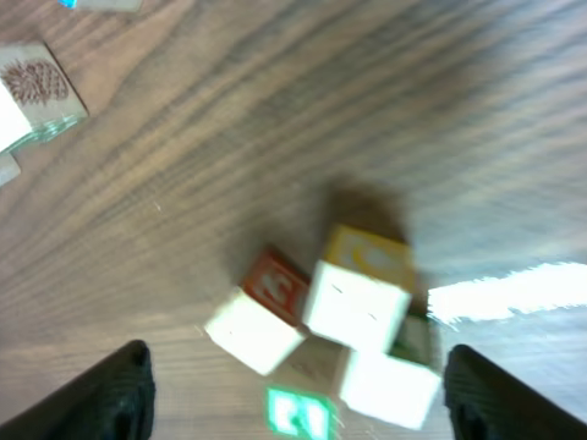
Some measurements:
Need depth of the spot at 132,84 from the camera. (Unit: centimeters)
Close to 15.8 centimeters.

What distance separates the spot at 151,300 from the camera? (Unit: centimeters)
20.9 centimeters from the camera.

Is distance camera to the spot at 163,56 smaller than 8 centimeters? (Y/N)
N

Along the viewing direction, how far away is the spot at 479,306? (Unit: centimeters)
Around 15.4 centimeters.

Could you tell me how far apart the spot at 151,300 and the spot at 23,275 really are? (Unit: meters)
Looks like 0.084 meters.

